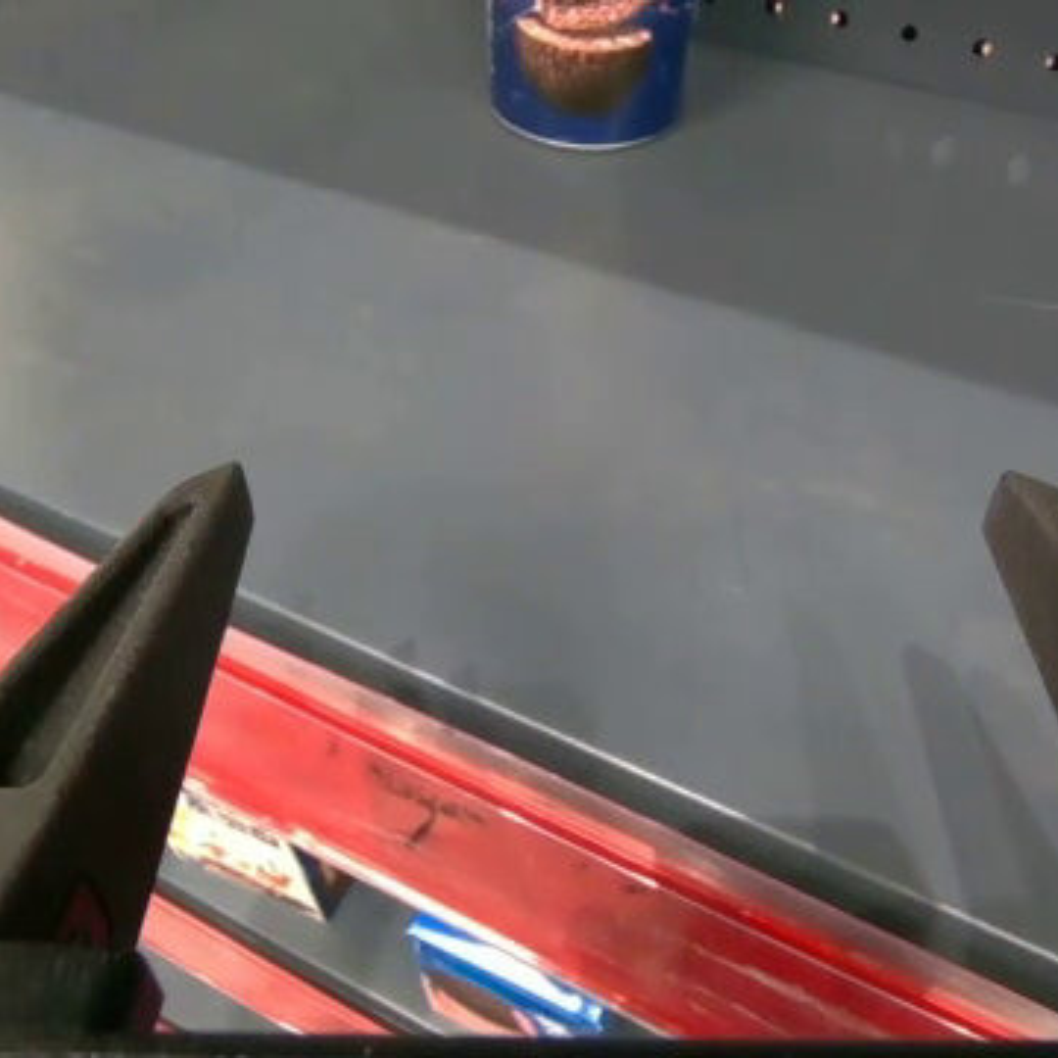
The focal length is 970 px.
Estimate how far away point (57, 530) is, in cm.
19.7
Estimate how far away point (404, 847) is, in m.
0.18
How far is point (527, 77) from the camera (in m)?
0.29
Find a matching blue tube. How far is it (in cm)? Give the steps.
Pixel: (586, 69)
Edge pixels: (492, 74), (683, 74)
Size in the image = 683 - 492 = 191 px
Actual size ≈ 6.0 cm
Distance = focal length × actual size / size in the image = 970 × 6.0 / 191 = 30.5 cm
